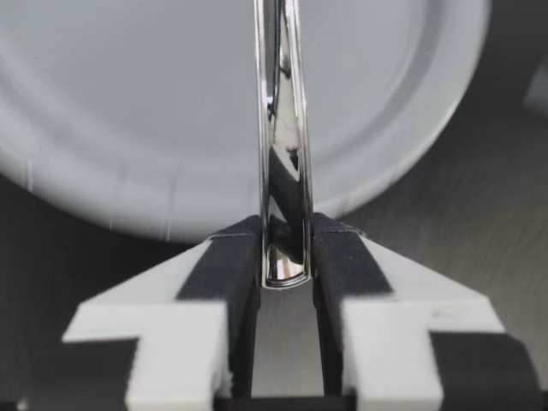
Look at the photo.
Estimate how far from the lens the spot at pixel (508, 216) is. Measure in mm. 253 mm.
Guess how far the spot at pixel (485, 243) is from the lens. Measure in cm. 24.9 cm.
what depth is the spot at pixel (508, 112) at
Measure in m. 0.255 m.
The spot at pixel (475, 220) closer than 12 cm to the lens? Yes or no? No.
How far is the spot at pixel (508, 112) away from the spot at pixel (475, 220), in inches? 2.1 in.
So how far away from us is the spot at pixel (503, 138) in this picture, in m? 0.254 m.
